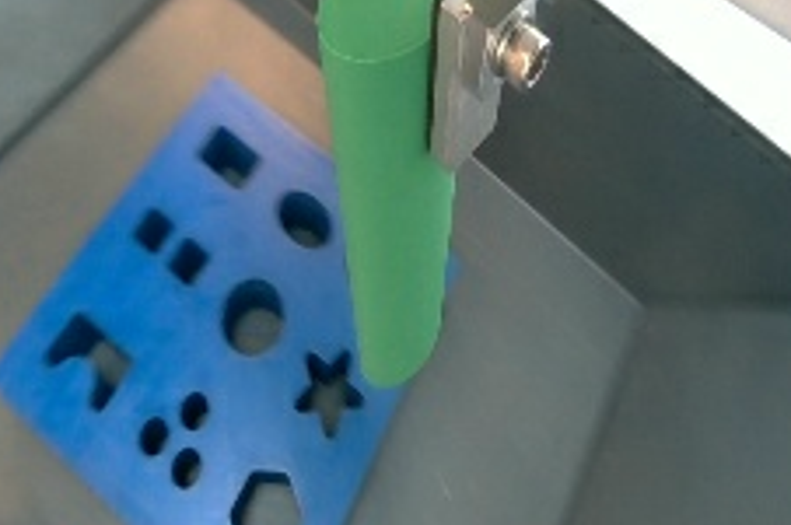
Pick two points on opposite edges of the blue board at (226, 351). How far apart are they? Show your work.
True size ≈ 22.6 cm
Edge pixels: (88, 246), (370, 460)
Size in the image = √((370 − 88)² + (460 − 246)²) = 354 px
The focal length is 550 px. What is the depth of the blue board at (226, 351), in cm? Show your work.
Depth = focal length × true size ÷ size in the image = 550 × 22.6 ÷ 354 = 35.1 cm
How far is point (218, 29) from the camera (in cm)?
52.5
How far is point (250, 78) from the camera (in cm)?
50.8
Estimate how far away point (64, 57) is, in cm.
47.6
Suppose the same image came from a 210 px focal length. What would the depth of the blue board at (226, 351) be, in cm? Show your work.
Depth = focal length × true size ÷ size in the image = 210 × 22.6 ÷ 354 = 13.4 cm
